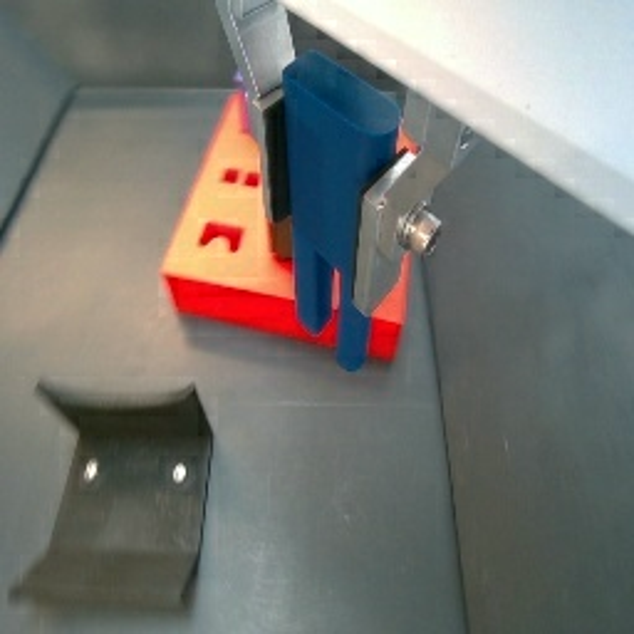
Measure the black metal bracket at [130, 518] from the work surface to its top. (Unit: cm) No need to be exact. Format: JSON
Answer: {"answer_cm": 6}
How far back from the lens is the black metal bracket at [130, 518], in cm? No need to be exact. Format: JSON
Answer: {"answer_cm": 31}
